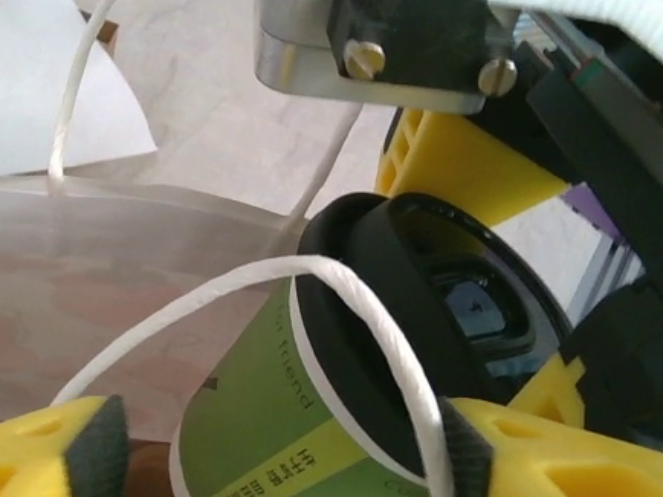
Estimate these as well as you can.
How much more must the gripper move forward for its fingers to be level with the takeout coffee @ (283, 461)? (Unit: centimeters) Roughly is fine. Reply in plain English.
Projected onto the approach axis, the distance from the fingertips to the takeout coffee @ (283, 461) comes to 4 centimeters.

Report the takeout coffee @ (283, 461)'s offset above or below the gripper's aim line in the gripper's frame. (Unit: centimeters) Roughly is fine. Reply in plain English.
The up/down move of the end effector in its own frame that lines it up with the takeout coffee @ (283, 461) is 5 centimeters down.

